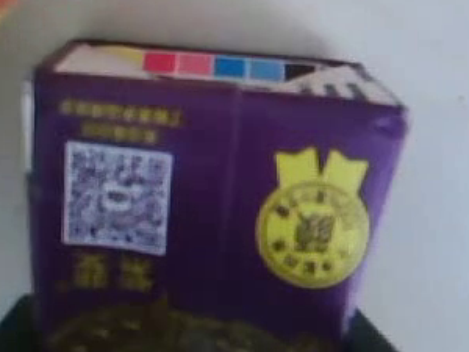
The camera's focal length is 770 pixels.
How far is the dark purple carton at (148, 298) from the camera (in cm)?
9.0
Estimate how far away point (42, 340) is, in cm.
9.1
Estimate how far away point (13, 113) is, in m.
0.126
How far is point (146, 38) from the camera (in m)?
0.122
